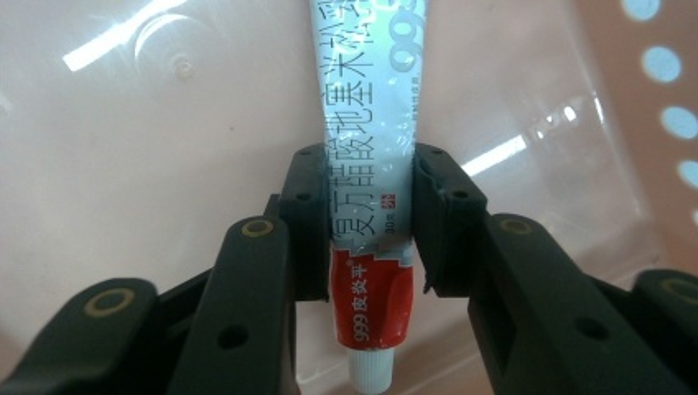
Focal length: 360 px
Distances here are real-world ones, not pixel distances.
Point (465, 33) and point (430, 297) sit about 80 mm from each other.
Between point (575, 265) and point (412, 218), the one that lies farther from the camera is point (412, 218).
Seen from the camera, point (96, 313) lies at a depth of 54 mm.
